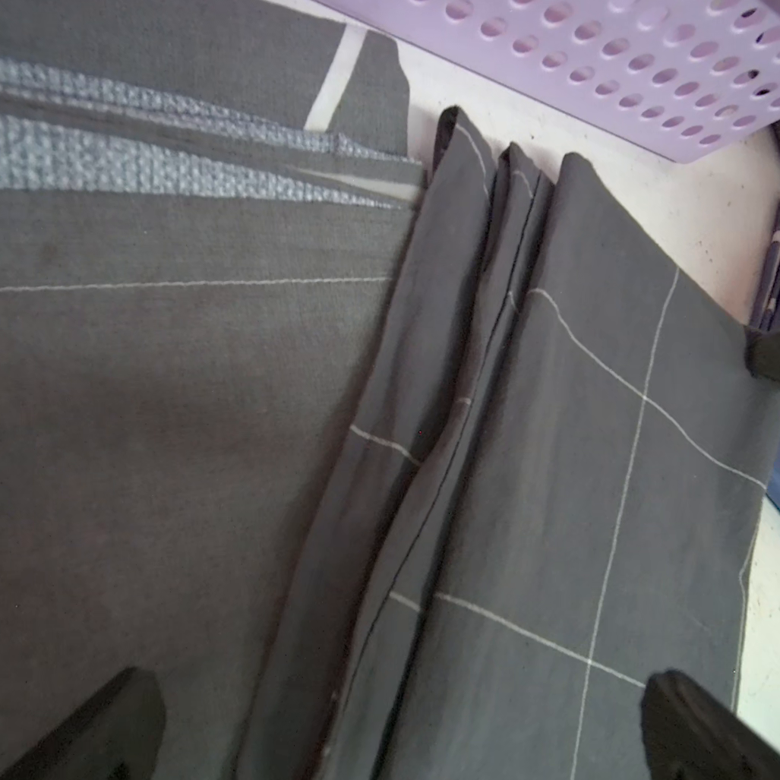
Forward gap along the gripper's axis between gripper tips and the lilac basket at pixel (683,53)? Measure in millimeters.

159

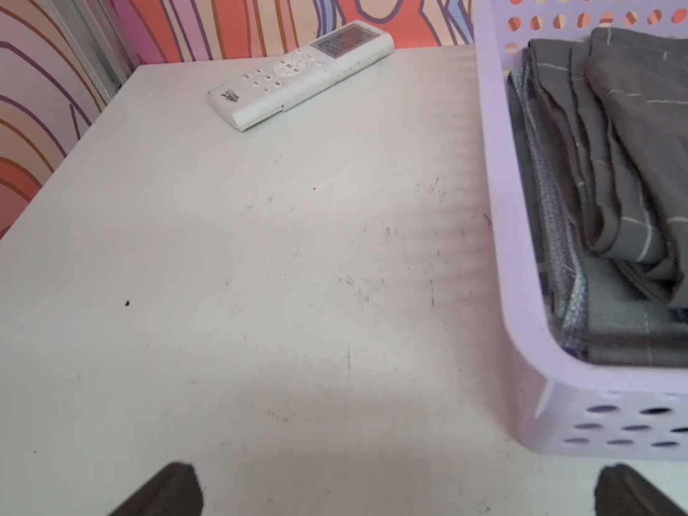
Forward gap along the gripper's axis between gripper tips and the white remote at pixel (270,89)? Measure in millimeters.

278

